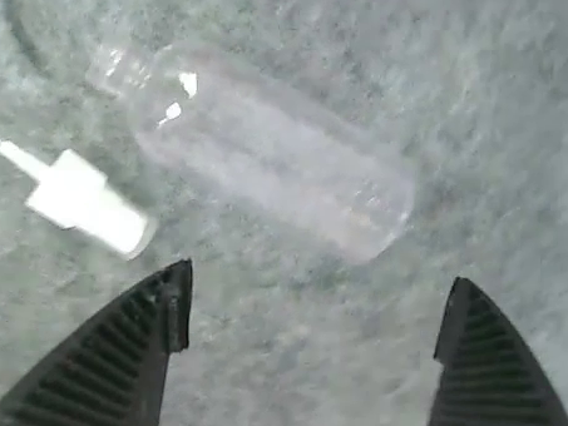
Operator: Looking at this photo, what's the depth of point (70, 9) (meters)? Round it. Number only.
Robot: 0.18
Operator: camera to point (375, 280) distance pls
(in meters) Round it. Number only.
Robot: 0.24
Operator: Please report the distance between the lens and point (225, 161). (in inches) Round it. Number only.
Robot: 8
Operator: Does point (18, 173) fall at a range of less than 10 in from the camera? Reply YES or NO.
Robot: YES
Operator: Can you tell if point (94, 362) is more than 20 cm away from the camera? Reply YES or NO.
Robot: NO
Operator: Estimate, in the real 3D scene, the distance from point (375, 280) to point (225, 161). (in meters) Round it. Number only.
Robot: 0.08
